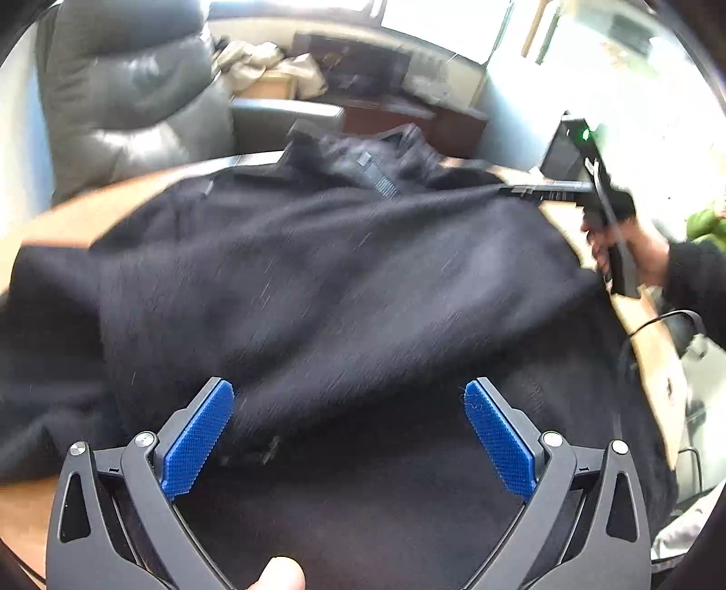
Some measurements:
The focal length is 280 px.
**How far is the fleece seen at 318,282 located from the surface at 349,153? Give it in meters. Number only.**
0.182

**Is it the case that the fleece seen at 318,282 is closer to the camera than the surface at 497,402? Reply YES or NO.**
NO

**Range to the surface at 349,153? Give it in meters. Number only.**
0.269

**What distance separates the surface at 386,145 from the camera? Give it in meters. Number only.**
0.293

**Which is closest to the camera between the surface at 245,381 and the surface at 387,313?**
surface at 245,381

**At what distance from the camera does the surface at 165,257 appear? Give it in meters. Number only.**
0.140

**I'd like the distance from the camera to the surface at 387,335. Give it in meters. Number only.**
0.144

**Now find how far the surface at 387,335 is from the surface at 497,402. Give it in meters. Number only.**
0.070

